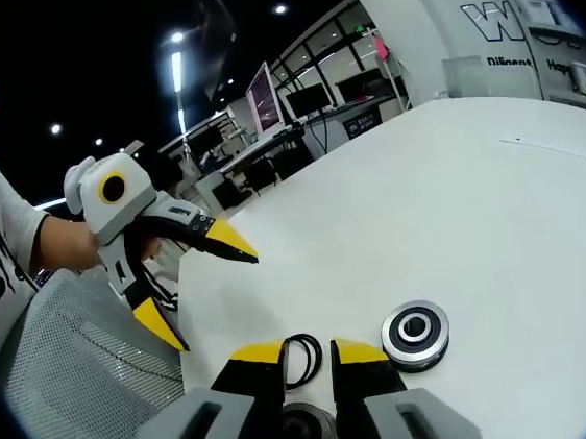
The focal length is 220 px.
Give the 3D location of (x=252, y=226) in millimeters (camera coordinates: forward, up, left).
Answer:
(416, -13, 76)

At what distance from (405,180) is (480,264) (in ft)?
0.618

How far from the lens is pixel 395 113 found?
2003 millimetres

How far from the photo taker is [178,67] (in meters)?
2.127

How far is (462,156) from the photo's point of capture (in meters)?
0.265

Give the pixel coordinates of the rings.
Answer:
(301, 359)

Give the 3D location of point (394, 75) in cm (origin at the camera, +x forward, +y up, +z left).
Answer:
(181.5, 156.6, -105.3)

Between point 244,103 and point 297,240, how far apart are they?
495.6 centimetres

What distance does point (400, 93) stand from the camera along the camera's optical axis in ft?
6.365

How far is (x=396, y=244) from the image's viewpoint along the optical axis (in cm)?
19.5

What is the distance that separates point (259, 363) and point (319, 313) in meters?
0.106

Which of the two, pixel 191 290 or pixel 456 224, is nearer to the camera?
pixel 456 224

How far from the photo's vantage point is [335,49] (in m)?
2.856

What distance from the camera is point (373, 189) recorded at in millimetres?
312

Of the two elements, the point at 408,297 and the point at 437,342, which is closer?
the point at 437,342

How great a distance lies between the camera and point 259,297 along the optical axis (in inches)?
8.96

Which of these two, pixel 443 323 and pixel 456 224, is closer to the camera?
pixel 443 323

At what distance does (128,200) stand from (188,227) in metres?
0.068
